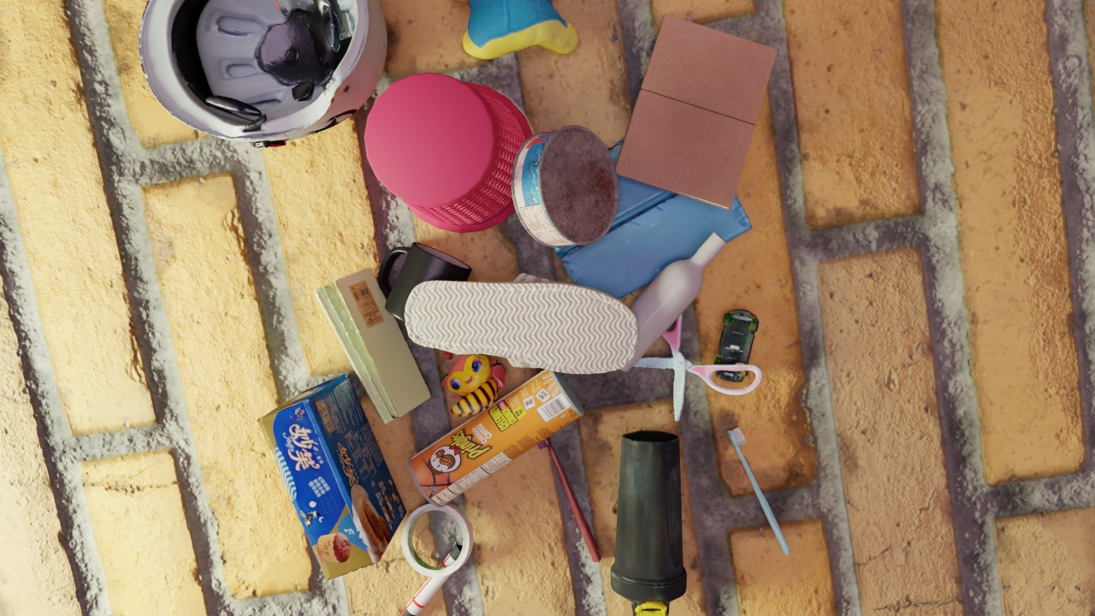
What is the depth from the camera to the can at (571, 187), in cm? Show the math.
Edge pixels: (565, 127), (565, 247)
Real size parallel to the image plane ≈ 13.3 cm
Size in the image = 247 − 127 = 120 px
Focal length ≈ 780 px
Depth = focal length × real size / size in the image = 780 × 13.3 / 120 = 86.5 cm
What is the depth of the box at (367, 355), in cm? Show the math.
Edge pixels: (342, 277), (407, 413)
Real size parallel to the image plane ≈ 18.7 cm
Size in the image = √((407 − 342)² + (413 − 277)²) = 151 px
Depth = focal length × real size / size in the image = 780 × 18.7 / 151 = 96.6 cm
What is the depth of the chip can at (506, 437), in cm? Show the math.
Edge pixels: (418, 487), (569, 388)
Real size parallel to the image plane ≈ 22.4 cm
Size in the image = √((569 − 418)² + (487 − 388)²) = 181 px
Depth = focal length × real size / size in the image = 780 × 22.4 / 181 = 96.5 cm
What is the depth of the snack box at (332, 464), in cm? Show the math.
Edge pixels: (301, 393), (373, 564)
Real size parallel to the image plane ≈ 22.5 cm
Size in the image = √((373 − 301)² + (564 − 393)²) = 186 px
Depth = focal length × real size / size in the image = 780 × 22.5 / 186 = 94.4 cm
